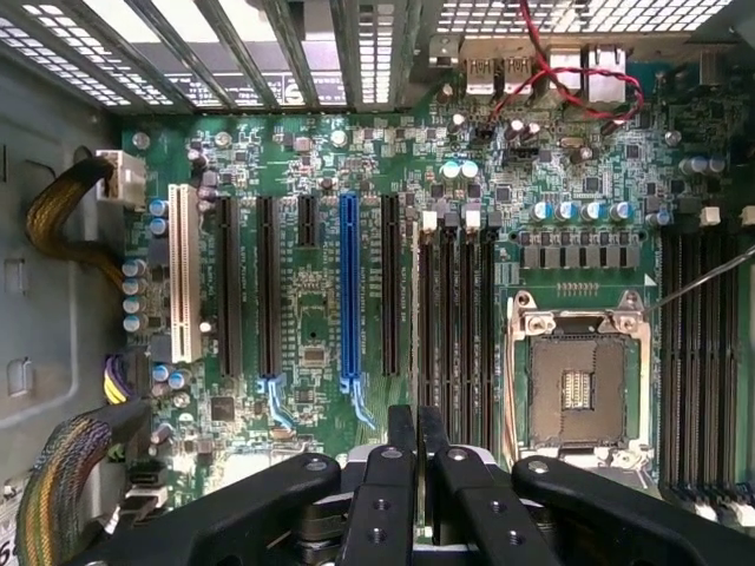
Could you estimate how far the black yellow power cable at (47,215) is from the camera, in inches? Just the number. 6.5
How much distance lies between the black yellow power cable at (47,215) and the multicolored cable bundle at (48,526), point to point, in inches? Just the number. 4.2
